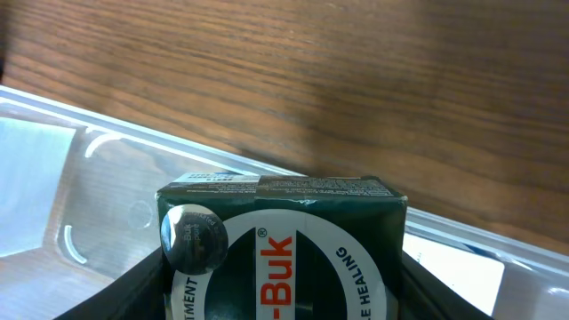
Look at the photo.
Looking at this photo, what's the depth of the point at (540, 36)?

About 0.179 m

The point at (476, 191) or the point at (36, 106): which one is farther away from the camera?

The point at (36, 106)

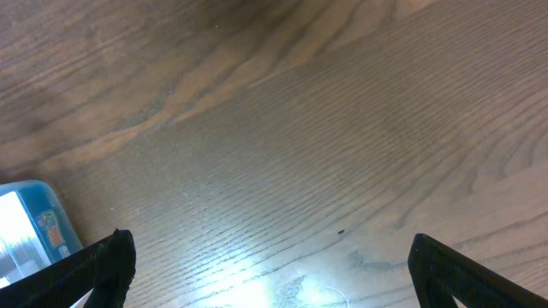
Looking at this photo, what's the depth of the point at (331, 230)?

About 0.262 m

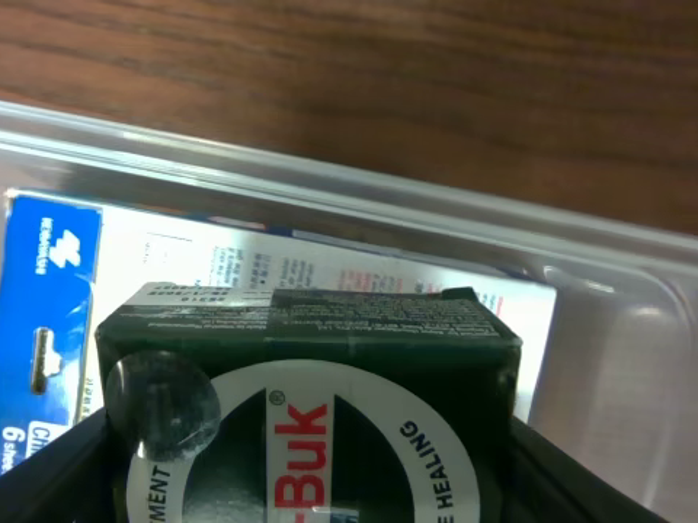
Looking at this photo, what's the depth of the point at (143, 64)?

About 0.160 m

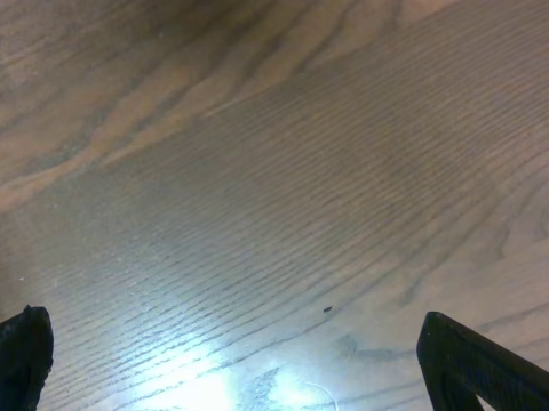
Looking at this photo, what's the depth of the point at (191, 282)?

About 0.252 m

